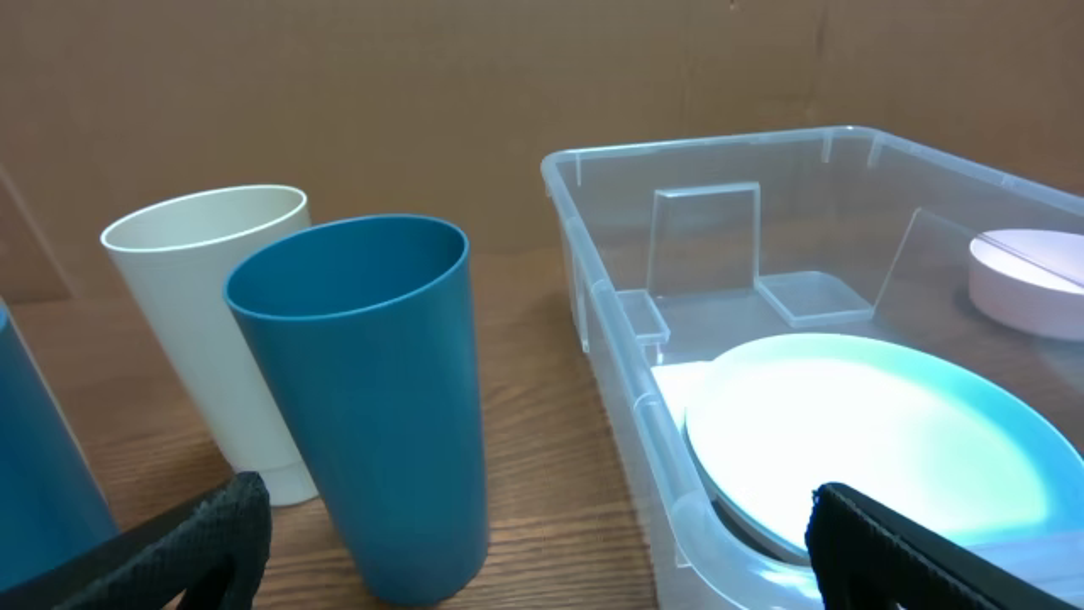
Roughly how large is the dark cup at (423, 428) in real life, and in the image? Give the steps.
Physical span ≈ 17.7 cm
Endpoints: (326, 226), (485, 557)
Span in the image = √((485 − 326)² + (557 − 226)²) = 367 px
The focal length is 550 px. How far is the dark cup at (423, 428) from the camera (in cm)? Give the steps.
Depth = focal length × physical span / span in the image = 550 × 17.7 / 367 = 26.5 cm
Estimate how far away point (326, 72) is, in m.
0.519
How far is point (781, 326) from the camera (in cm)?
44.7
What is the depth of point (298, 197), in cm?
28.4
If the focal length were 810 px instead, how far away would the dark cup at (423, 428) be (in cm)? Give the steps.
Depth = focal length × physical span / span in the image = 810 × 17.7 / 367 = 39.1 cm
